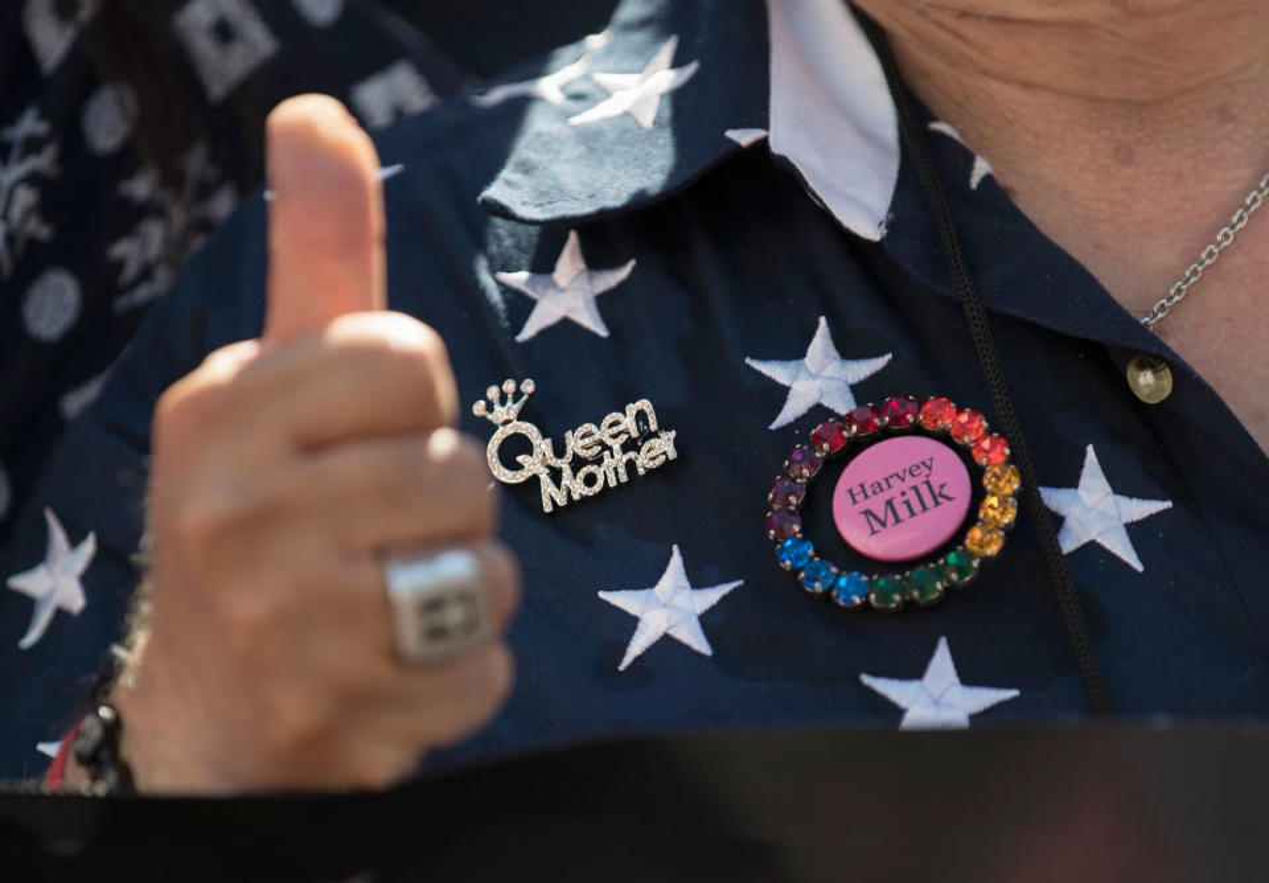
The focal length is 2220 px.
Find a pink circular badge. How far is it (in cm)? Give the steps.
Position in the image: (902, 499)
Opposite edges: (837, 529), (965, 468)
Span in pixels = sqrt((965 - 837)^2 + (529 - 468)^2) = 142 px
True span ≈ 3.6 cm
Distance from the camera = focal length * true span / span in pixels = 2220 * 3.6 / 142 = 56.3 cm
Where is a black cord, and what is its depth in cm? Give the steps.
Position in the image: (993, 380)
Opposite edges: (855, 9), (1104, 713)
Span in pixels = sqrt((1104 - 855)^2 + (713 - 9)^2) = 747 px
True span ≈ 19.3 cm
Distance from the camera = focal length * true span / span in pixels = 2220 * 19.3 / 747 = 57.4 cm
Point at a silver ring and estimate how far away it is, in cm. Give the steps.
Position in the image: (436, 604)
Opposite edges: (434, 551), (439, 660)
Span in pixels = sqrt((439 - 434)^2 + (660 - 551)^2) = 109 px
True span ≈ 2.0 cm
Distance from the camera = focal length * true span / span in pixels = 2220 * 2.0 / 109 = 40.7 cm
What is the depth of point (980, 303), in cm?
58.2
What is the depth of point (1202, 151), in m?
0.63
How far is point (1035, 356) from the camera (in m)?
0.58
